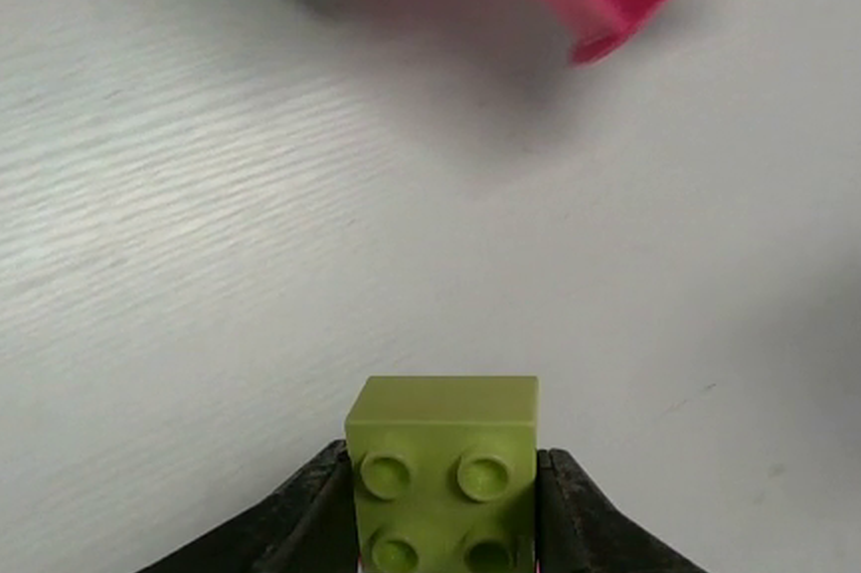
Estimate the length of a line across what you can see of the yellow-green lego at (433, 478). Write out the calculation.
True size ≈ 2.9 cm
Opposite edges: (356, 478), (533, 478)
Size in the image = 533 - 356 = 177 px
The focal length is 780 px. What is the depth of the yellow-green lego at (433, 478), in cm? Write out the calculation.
Distance = focal length * true size / size in the image = 780 * 2.9 / 177 = 12.8 cm
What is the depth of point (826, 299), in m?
0.353
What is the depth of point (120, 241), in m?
0.254
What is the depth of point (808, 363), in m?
0.351
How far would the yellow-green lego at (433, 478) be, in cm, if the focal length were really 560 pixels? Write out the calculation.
Distance = focal length * true size / size in the image = 560 * 2.9 / 177 = 9.2 cm
